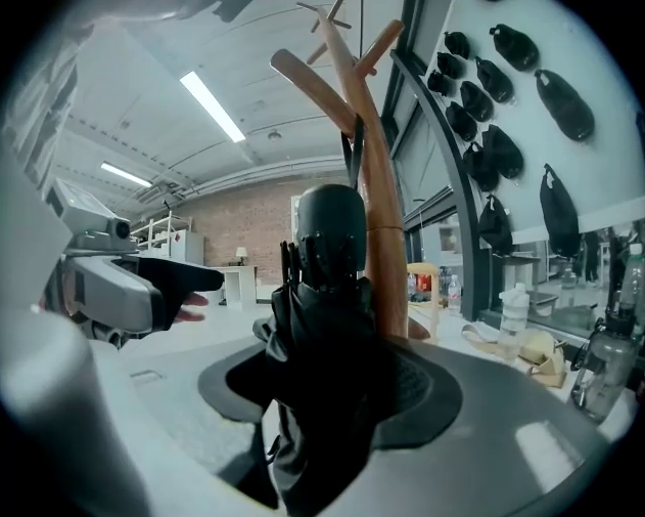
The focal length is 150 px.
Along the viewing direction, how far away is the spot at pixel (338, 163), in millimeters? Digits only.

2562

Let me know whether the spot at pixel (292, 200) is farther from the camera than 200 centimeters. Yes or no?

Yes.

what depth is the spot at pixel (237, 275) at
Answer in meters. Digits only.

2.604

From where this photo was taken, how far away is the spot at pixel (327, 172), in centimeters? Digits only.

283.3

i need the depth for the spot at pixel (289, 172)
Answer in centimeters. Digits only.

278.1

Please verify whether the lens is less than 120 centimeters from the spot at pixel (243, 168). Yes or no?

No.

